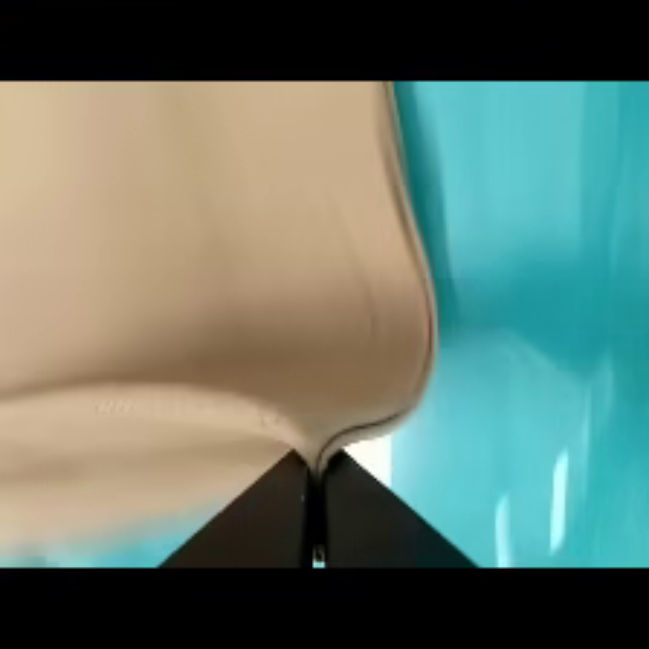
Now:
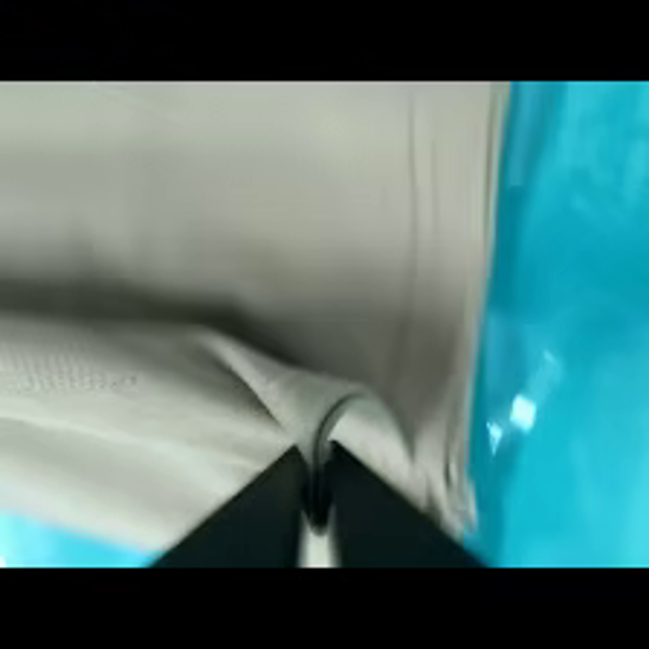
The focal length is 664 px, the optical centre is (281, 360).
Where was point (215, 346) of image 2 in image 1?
out of view
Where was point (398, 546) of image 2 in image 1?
on the gripper
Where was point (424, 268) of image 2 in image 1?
out of view
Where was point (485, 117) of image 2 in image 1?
out of view
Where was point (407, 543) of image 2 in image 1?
on the gripper
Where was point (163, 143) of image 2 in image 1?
out of view
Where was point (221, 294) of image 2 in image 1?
out of view
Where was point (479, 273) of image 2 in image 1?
out of view
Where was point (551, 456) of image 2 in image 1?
out of view
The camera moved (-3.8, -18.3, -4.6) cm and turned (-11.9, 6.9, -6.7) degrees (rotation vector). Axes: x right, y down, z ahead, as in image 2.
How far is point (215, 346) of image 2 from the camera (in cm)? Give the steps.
In image 1: out of view, so can't triangulate
Estimated depth ≈ 24.0 cm
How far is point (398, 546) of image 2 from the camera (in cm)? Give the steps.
In image 1: it moves with the camera, so can't triangulate
Estimated depth ≈ 11.3 cm
